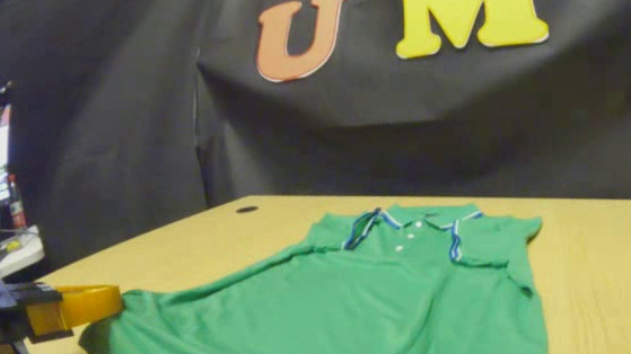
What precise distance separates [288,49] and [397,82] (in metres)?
0.38

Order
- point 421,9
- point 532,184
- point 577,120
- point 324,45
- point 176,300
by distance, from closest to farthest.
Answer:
point 176,300 < point 577,120 < point 532,184 < point 421,9 < point 324,45

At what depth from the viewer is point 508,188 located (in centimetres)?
67.5

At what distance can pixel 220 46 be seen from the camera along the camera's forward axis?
44.49 inches

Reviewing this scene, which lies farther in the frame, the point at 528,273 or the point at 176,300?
the point at 176,300

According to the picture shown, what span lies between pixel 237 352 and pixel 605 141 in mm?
709

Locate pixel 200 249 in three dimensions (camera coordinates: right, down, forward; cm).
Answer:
(-21.7, 13.4, 61.9)

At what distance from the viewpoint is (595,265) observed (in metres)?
0.30

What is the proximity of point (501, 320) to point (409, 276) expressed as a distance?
13.5 centimetres

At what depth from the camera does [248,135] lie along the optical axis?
3.635 feet

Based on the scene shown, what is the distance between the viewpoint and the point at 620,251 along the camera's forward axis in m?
0.32

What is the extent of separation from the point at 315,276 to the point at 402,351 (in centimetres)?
19.0

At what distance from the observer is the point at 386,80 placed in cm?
80.4

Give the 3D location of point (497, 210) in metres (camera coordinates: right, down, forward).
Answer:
(0.315, 0.064, 0.571)

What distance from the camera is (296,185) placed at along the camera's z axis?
1.03m

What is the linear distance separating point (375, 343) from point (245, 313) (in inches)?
6.19

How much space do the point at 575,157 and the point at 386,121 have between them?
424 mm

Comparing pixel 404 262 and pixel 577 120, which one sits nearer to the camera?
pixel 404 262

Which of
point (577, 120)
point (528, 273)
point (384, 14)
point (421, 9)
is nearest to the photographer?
point (528, 273)

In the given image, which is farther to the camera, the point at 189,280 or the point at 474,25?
the point at 474,25

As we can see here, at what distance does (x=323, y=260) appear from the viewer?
0.47 meters

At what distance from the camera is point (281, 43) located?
1000 mm

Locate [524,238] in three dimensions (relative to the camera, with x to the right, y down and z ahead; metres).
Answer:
(0.264, 0.089, 0.399)
